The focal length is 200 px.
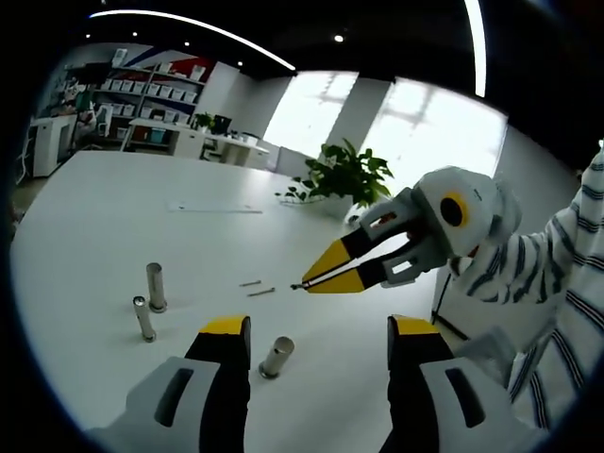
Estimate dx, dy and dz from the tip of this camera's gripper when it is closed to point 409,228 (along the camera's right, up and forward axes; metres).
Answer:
(0.087, 0.061, 0.062)

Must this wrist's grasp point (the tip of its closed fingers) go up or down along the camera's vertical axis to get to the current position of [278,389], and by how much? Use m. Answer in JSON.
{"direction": "down", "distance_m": 0.117}

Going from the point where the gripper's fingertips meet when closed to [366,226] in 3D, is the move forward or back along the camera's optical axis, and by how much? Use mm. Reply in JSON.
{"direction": "forward", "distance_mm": 53}

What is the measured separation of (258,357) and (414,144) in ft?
8.93

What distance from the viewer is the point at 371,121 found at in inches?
96.85

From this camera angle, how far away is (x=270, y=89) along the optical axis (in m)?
3.89

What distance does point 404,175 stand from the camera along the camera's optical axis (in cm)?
230.8

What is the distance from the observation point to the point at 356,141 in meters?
2.61

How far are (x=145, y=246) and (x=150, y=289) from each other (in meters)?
0.14

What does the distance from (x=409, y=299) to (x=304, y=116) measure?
368.5cm

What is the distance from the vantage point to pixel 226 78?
363.1cm

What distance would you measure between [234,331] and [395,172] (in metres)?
2.66

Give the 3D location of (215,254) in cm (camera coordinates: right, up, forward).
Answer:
(-18.2, -4.2, 33.2)

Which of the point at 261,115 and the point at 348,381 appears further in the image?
the point at 261,115

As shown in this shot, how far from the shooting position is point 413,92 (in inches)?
81.97

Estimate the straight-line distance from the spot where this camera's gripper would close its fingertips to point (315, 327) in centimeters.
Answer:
19.0

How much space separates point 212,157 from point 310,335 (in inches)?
176.86

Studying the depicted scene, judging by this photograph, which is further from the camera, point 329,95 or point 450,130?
point 329,95

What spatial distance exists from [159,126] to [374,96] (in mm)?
3107

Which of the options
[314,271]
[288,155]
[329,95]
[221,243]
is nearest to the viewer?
[314,271]

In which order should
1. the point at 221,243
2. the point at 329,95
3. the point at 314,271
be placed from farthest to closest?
the point at 329,95, the point at 221,243, the point at 314,271

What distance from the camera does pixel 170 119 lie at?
122.58 inches

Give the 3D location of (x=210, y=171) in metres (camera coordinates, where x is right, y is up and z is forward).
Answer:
(-0.463, 0.265, 0.773)

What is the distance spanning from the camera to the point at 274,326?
0.25 metres

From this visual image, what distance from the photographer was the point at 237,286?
290 mm

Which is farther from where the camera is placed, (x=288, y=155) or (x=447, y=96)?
(x=447, y=96)

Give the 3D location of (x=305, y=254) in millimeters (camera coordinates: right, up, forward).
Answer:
(-24, -57, 485)
